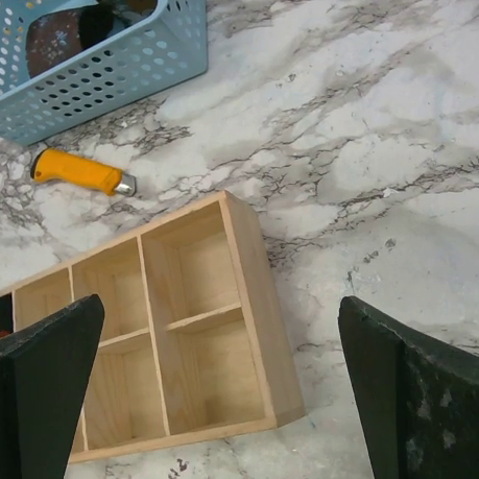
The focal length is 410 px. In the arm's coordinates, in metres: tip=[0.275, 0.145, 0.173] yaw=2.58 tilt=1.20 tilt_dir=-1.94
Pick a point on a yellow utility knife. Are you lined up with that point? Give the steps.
Yellow utility knife: at (53, 164)
Where the gripper would land if lowered vertically: (333, 336)
Offset right in the image ≈ -0.276 m
Offset up in the image ≈ 0.193 m
Image right, in the arm's axes = (cos(yaw), sin(yaw)) = (cos(2.58), sin(2.58)) = (-0.846, 0.533)
Image up, in the arm's axes = (-sin(yaw), cos(yaw)) = (-0.533, -0.846)
Move = offset right × image right + offset up × image up = -0.276 × (-0.846, 0.533) + 0.193 × (-0.533, -0.846) = (0.131, -0.310) m
New position = tip + move = (0.275, 0.145) + (0.131, -0.310) = (0.406, -0.165) m
Distance to move = √(0.131² + (-0.310)²) = 0.337 m
Lined up (within 0.02 m)? 0.337 ≥ 0.02, so no
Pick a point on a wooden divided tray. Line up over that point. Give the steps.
Wooden divided tray: at (194, 362)
Where the gripper would land if lowered vertically: (333, 336)
Offset right in the image ≈ -0.110 m
Offset up in the image ≈ -0.015 m
Image right, in the arm's axes = (cos(yaw), sin(yaw)) = (cos(2.58), sin(2.58)) = (-0.846, 0.533)
Image up, in the arm's axes = (-sin(yaw), cos(yaw)) = (-0.533, -0.846)
Move = offset right × image right + offset up × image up = -0.110 × (-0.846, 0.533) + (-0.015) × (-0.533, -0.846) = (0.101, -0.046) m
New position = tip + move = (0.275, 0.145) + (0.101, -0.046) = (0.376, 0.099) m
Distance to move = √(0.101² + (-0.046)²) = 0.111 m
Lined up already (within 0.02 m)? 0.111 ≥ 0.02, so no
